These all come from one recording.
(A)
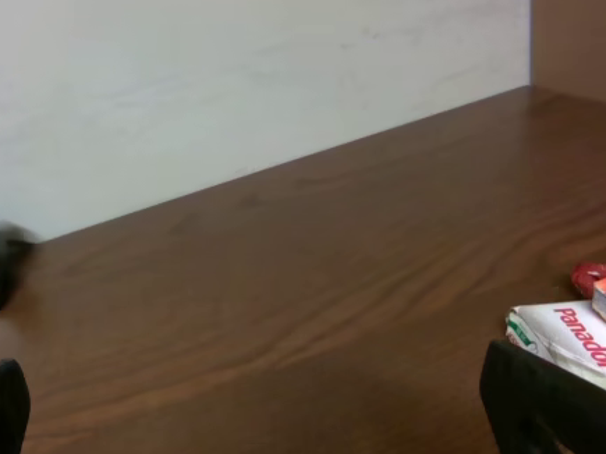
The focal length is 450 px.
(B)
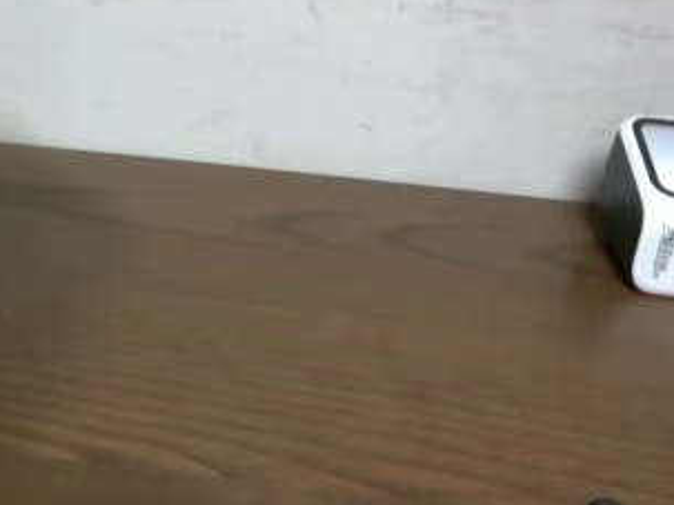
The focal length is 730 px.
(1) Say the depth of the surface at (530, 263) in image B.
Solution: 524 mm
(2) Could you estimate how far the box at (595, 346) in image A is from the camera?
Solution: 262 mm
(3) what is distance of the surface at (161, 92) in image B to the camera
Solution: 598 mm
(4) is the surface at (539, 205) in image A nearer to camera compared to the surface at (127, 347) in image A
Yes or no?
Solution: no
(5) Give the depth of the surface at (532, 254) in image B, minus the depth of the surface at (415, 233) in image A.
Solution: 108 mm
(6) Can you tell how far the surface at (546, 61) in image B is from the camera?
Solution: 579 mm
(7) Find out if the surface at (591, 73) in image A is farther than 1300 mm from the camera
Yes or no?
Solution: no
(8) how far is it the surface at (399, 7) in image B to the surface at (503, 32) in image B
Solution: 82 mm
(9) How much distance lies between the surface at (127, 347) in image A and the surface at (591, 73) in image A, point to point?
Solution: 616 mm
